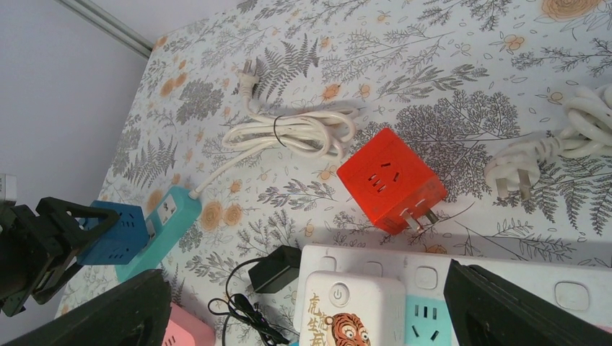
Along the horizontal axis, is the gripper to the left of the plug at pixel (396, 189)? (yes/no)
Yes.

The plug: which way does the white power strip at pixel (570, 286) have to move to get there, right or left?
left

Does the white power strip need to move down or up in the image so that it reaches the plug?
up

